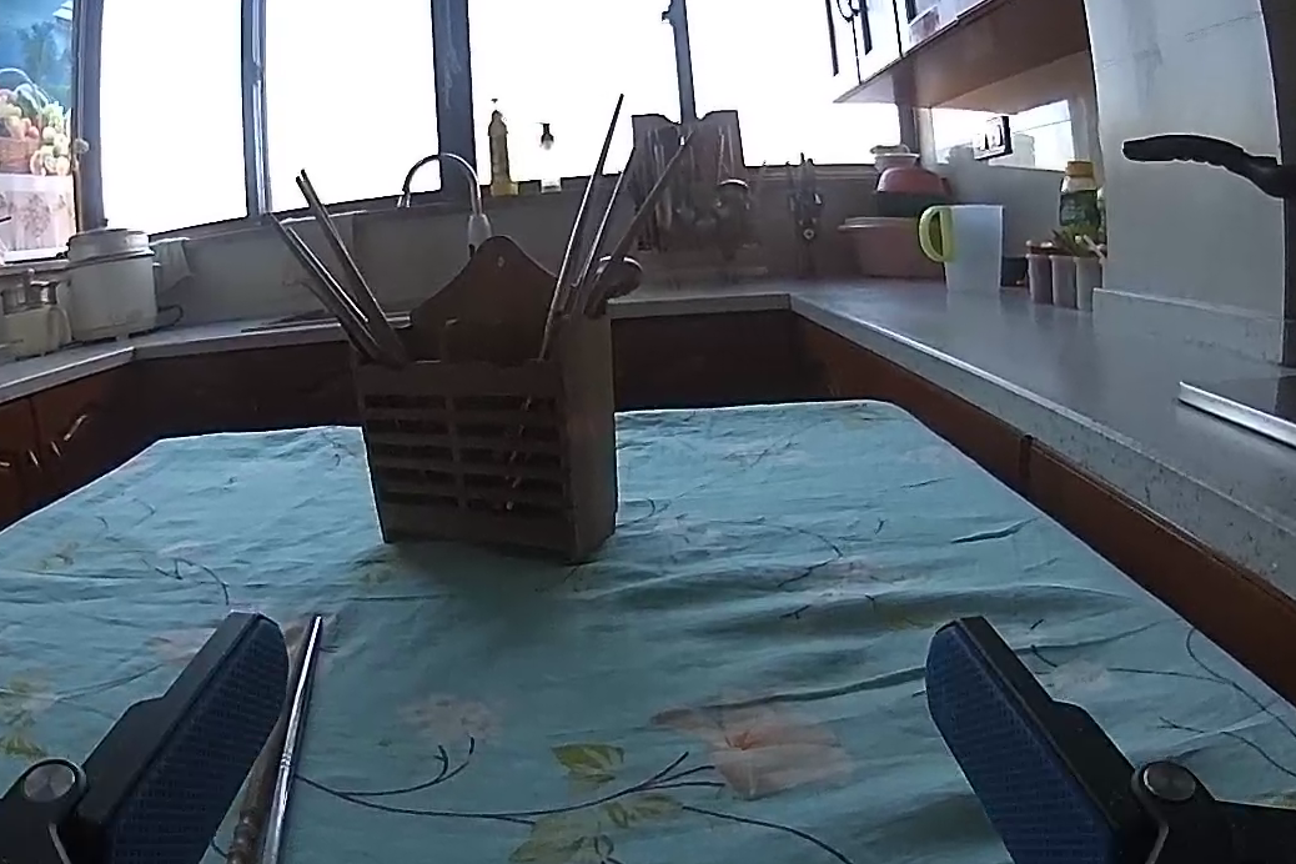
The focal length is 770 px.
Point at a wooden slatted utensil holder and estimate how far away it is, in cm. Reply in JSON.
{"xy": [485, 442], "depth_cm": 43.0}
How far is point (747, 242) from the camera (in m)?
1.765
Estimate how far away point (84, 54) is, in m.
2.016
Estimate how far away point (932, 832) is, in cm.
18.9
